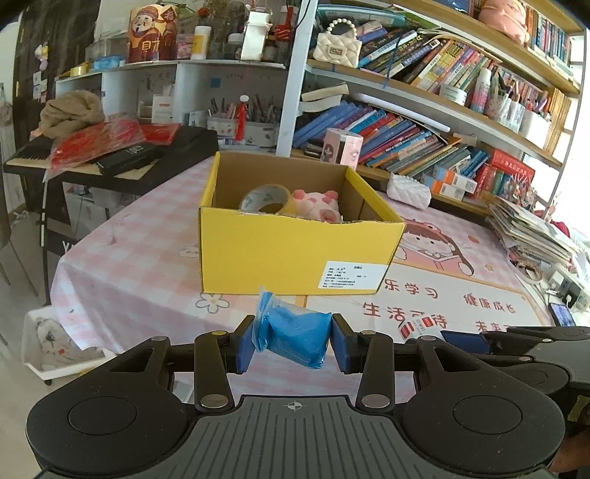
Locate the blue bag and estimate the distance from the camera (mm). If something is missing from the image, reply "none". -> (295, 337), 126 mm
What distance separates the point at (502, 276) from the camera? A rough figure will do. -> 504 mm
